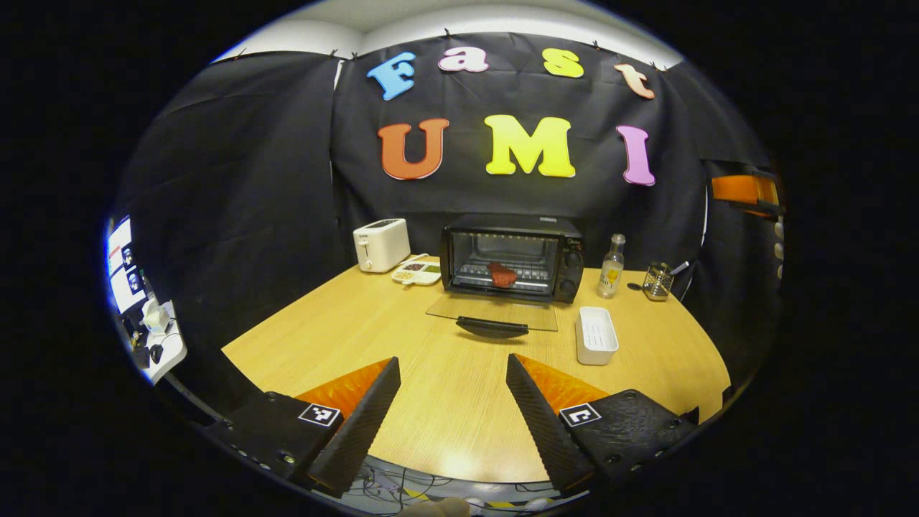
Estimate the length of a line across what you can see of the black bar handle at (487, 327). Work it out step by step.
Real size: about 13.7 cm
Opposite edges: (456, 324), (527, 333)
Size in the image = sqrt((527 - 456)^2 + (333 - 324)^2) = 72 px
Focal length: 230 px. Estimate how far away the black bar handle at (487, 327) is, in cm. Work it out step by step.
Depth = focal length * real size / size in the image = 230 * 13.7 / 72 = 43.8 cm
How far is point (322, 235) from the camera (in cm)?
90.0
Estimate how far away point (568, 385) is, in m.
0.10
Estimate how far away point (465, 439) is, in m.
0.22
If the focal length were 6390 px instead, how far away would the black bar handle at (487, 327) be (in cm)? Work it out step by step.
Depth = focal length * real size / size in the image = 6390 * 13.7 / 72 = 1215.9 cm
